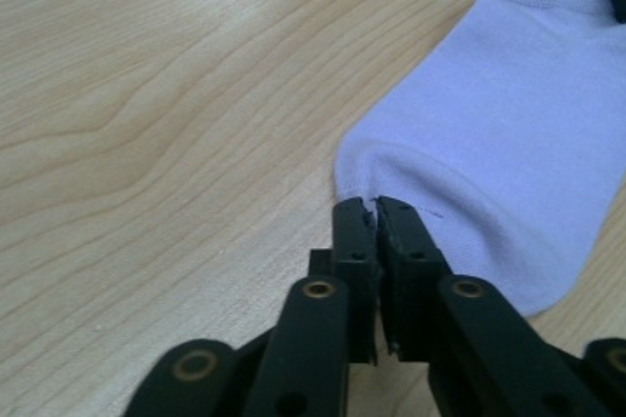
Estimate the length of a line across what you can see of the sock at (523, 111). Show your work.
Real size ≈ 7.9 cm
Opposite edges: (431, 53), (622, 175)
Apparent size = √((622 − 431)² + (175 − 53)²) = 227 px
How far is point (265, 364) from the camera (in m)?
0.05
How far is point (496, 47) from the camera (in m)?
0.14
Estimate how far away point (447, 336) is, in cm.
6.6
